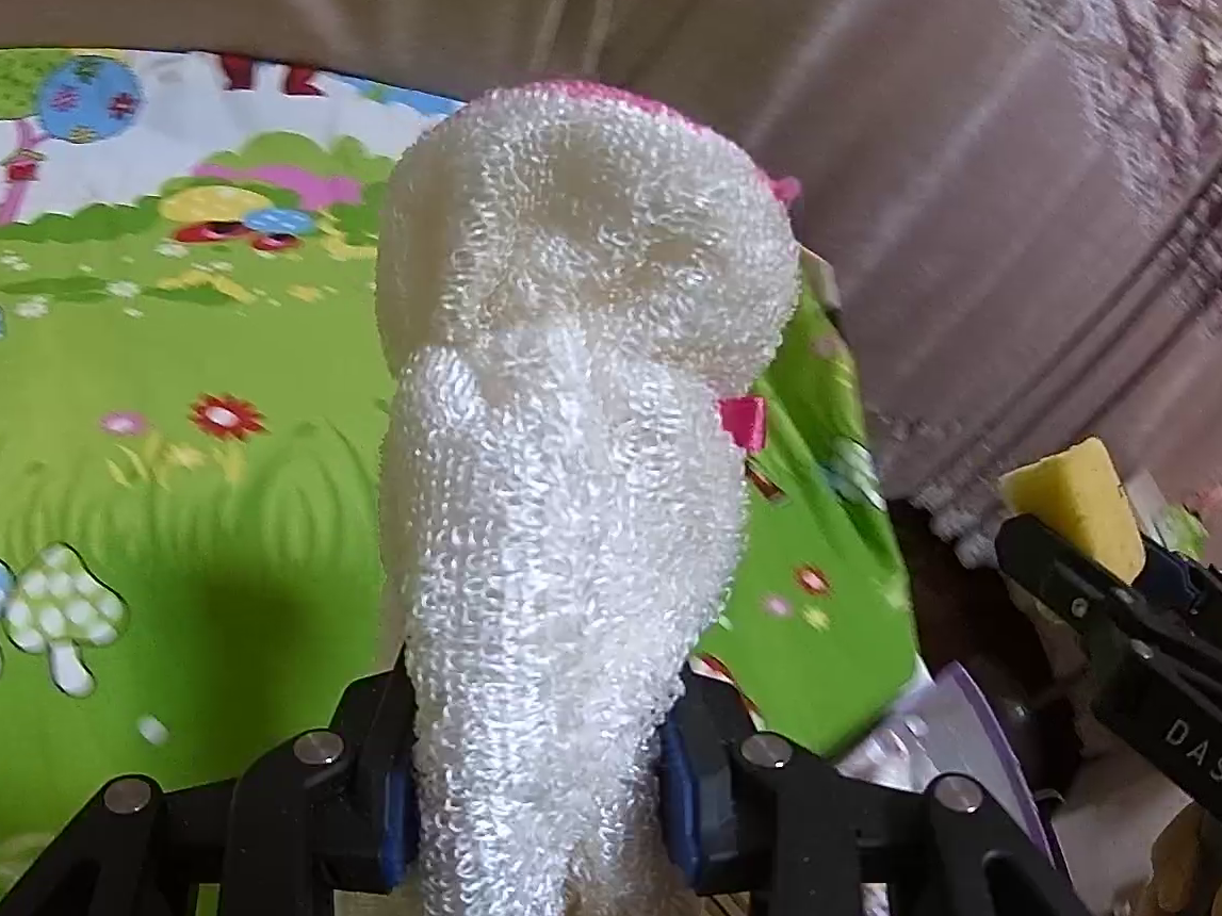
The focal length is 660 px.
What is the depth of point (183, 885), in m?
0.060
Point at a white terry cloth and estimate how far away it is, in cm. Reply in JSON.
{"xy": [587, 265], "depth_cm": 9.5}
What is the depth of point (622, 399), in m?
0.094
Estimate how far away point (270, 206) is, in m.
0.465
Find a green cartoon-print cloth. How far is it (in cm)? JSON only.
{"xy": [43, 429], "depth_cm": 26.8}
